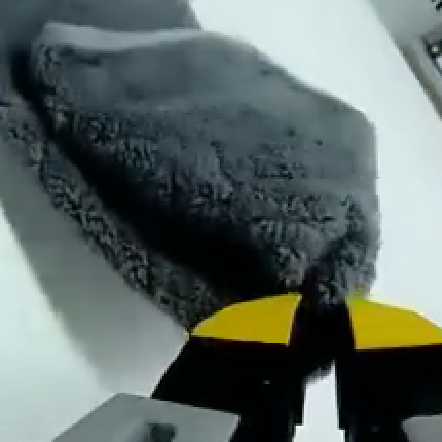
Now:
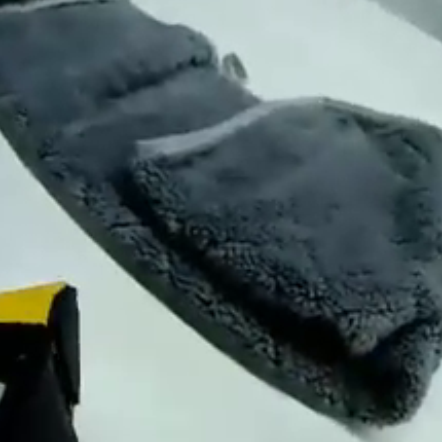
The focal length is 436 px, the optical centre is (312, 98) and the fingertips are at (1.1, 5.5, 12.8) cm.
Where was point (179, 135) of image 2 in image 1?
[99, 29]
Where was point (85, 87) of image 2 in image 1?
out of view
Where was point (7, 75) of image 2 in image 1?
out of view
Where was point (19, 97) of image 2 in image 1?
out of view
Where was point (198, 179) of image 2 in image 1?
[100, 80]
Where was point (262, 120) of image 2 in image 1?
[189, 43]
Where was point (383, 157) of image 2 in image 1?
[297, 118]
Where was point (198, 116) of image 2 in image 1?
[129, 16]
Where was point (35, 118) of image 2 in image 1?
out of view
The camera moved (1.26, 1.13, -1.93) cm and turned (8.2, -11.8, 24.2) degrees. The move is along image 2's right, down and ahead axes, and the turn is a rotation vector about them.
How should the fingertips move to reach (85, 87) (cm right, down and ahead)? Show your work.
Match in image 1: out of view, so can't triangulate
Depth ≈ 22.0 cm
Right of the camera ≈ -12.7 cm
Down from the camera ≈ -0.6 cm
From the fingertips = (right, down, depth) - fingertips = (-12.7, -0.6, 22.0) - (1.1, 5.5, 12.8) = (-13.8, -6.1, 9.2) cm
Between the fingers? no
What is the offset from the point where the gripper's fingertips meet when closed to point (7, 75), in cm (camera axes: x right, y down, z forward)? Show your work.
Match in image 1: out of view, so can't triangulate
Depth ≈ 19.4 cm
Right of the camera ≈ -16.6 cm
Down from the camera ≈ -1.3 cm
From the fingertips = (right, down, depth) - fingertips = (-16.6, -1.3, 19.4) - (1.1, 5.5, 12.8) = (-17.7, -6.8, 6.6) cm
Between the fingers? no
